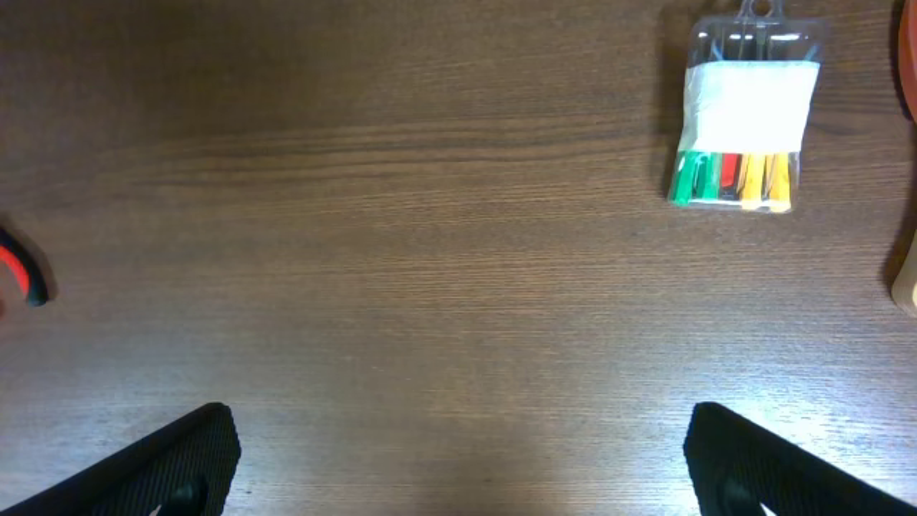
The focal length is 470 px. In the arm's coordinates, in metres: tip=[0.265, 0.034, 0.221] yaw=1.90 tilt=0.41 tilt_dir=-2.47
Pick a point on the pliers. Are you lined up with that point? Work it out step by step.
Pliers: pixel (33, 277)
Going straight down, the gripper lands at: (504, 291)
Offset right in the image ≈ -0.386 m
Offset up in the image ≈ 0.003 m
Image right, in the arm's axes = (cos(yaw), sin(yaw)) = (cos(1.90), sin(1.90)) = (-0.323, 0.946)
Image up, in the arm's axes = (-sin(yaw), cos(yaw)) = (-0.946, -0.323)
Move = offset right × image right + offset up × image up = -0.386 × (-0.323, 0.946) + 0.003 × (-0.946, -0.323) = (0.122, -0.366) m
Target = tip + move = (0.265, 0.034) + (0.122, -0.366) = (0.387, -0.332) m
Length of the move = √(0.122² + (-0.366)²) = 0.386 m
Lined up (within 0.02 m)? 0.386 ≥ 0.02, so no
